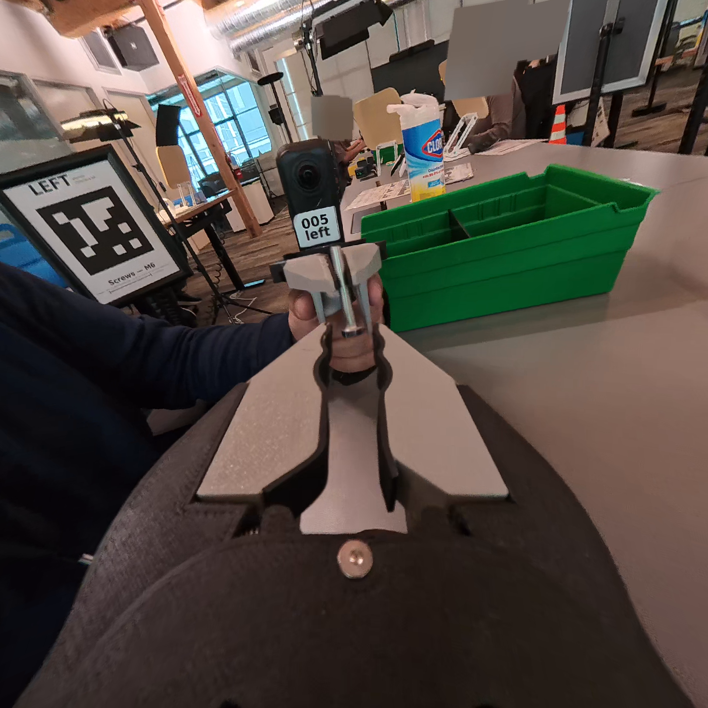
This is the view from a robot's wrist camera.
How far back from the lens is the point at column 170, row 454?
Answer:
72mm
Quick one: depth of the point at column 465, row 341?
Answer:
332mm
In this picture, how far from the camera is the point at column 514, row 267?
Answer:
310mm
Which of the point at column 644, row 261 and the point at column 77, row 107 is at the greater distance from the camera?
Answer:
the point at column 77, row 107
